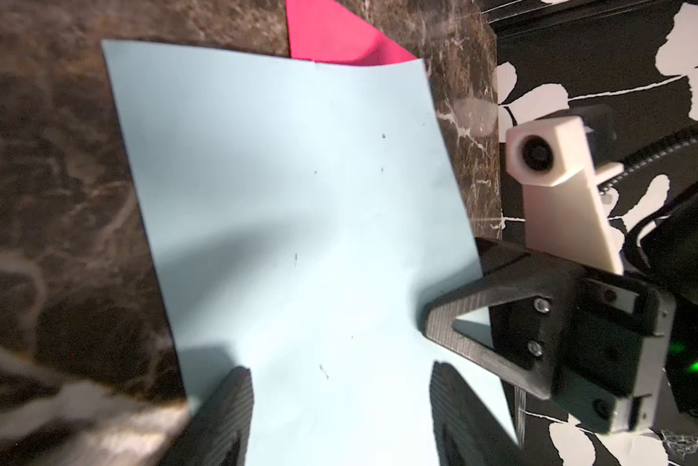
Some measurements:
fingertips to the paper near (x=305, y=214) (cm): 5.1
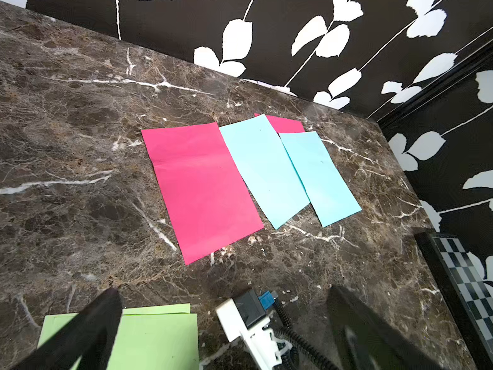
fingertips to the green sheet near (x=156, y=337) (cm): 19.6
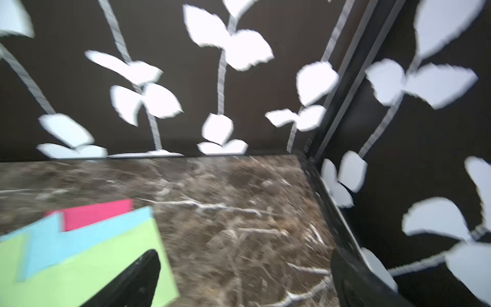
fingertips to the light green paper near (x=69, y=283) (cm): 36.0
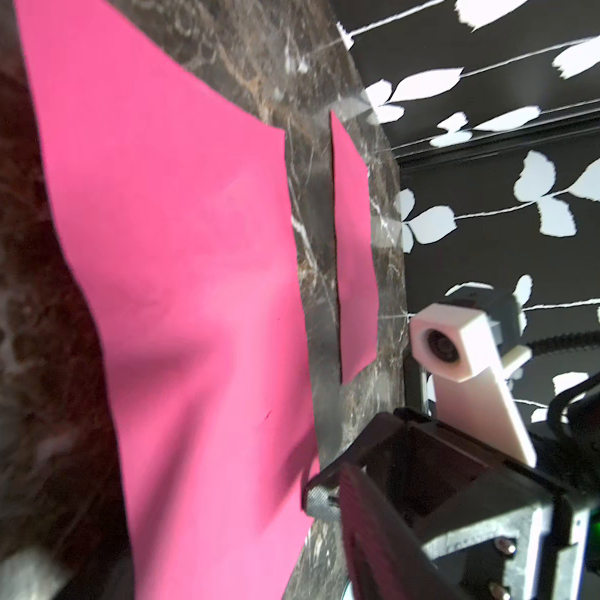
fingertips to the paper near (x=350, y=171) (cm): 29.8
